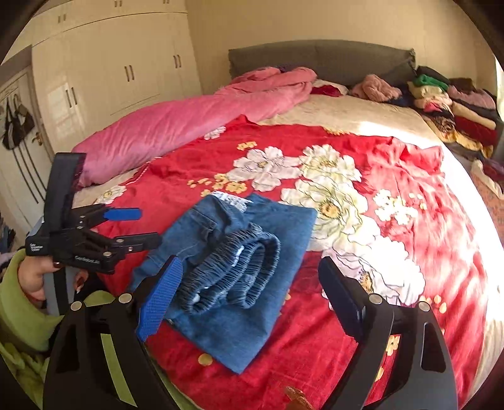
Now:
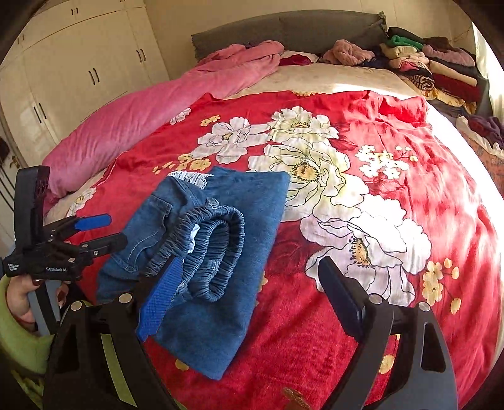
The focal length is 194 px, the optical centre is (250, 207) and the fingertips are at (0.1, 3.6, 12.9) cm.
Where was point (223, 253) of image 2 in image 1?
[258, 270]
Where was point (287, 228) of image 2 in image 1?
[311, 257]
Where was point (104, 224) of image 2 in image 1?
[133, 218]
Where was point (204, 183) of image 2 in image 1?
[244, 207]
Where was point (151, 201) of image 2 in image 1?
[192, 214]
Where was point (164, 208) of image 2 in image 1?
[208, 224]
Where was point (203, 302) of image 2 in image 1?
[235, 309]
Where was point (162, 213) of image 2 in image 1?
[204, 228]
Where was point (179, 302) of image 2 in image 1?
[215, 306]
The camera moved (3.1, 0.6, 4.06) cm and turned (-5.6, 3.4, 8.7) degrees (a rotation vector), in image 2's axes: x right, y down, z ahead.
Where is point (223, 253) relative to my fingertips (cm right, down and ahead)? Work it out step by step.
Match in image 1: (258, 270)
Lens distortion: too large to triangulate
Estimated depth ~ 17.3 cm
Right of the camera = (x - centre x) * depth / focal length = (223 - 250) * 17.3 / 194 = -2.4 cm
Down from the camera = (y - centre y) * depth / focal length = (253 - 207) * 17.3 / 194 = 4.1 cm
From the fingertips = (right, down, depth) - fingertips = (-2.4, 4.1, 17.3) - (0.1, 3.6, 12.9) = (-2.5, 0.5, 4.4) cm
Is that point where the fingertips would close? no
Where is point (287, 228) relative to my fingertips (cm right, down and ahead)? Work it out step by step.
Match in image 1: (311, 257)
Lens distortion: too large to triangulate
Estimated depth ~ 19.8 cm
Right of the camera = (x - centre x) * depth / focal length = (287 - 250) * 19.8 / 194 = 3.8 cm
Down from the camera = (y - centre y) * depth / focal length = (228 - 207) * 19.8 / 194 = 2.1 cm
From the fingertips = (right, down, depth) - fingertips = (3.8, 2.1, 19.8) - (0.1, 3.6, 12.9) = (3.7, -1.5, 6.9) cm
Is that point where the fingertips would close? no
